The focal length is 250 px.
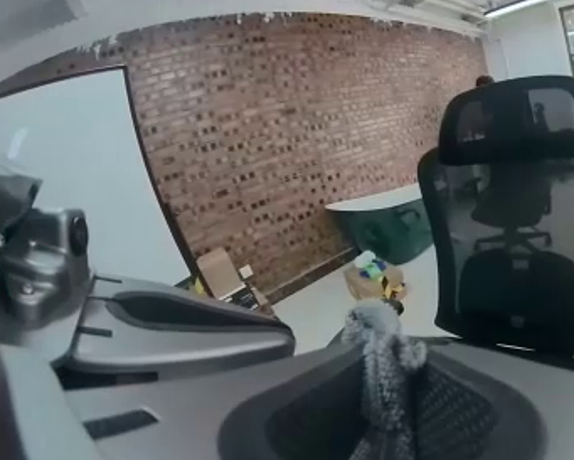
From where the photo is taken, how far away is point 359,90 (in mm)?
2163

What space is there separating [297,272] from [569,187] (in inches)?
82.04

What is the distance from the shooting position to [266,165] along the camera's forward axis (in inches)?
80.45

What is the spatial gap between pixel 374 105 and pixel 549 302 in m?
2.385

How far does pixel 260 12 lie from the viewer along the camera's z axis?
1.779 metres

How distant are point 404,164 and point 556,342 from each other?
8.042 ft

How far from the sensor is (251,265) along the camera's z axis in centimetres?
213.5

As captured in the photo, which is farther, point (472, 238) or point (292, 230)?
point (292, 230)

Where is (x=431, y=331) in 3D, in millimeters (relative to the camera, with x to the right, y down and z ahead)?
(770, 595, 1213)

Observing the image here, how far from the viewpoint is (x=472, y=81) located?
102.96 inches

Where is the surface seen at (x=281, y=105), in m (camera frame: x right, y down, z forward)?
(-0.086, -0.996, 1.989)

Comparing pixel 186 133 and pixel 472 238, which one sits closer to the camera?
pixel 472 238

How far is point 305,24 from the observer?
1901mm

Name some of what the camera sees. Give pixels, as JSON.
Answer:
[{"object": "grey knitted cloth", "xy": [382, 368]}]

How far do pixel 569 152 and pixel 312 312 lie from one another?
1.834m

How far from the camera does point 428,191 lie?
1.797 feet

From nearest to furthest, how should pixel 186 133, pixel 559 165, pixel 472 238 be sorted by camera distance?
pixel 559 165 → pixel 472 238 → pixel 186 133

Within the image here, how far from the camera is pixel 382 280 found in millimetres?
1557
